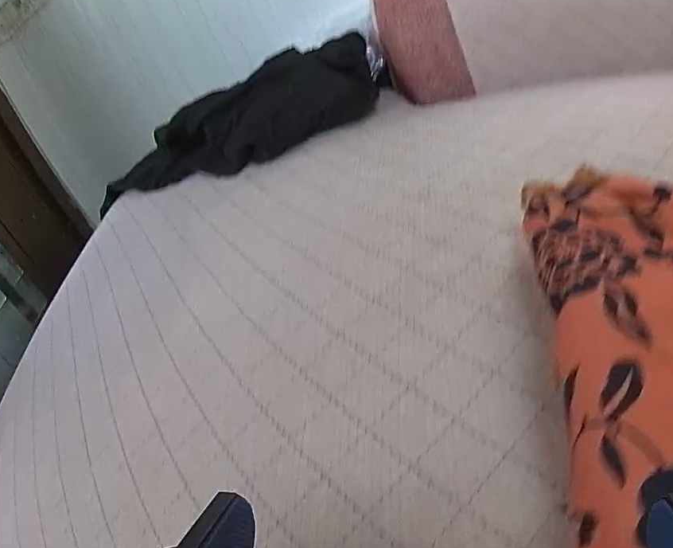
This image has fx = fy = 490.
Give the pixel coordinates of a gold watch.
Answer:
I don't see the gold watch anywhere in the frame.
Which sits in front relative to the camera, the pale quilted bed at (329, 322) or point (449, 84)? Answer in a sentence.
Answer:
Of the pale quilted bed at (329, 322) and point (449, 84), the lower depth value goes to the pale quilted bed at (329, 322).
At which pixel can you see a black garment, and how far away, in centimeters?
Answer:
(266, 115), 55.0 cm
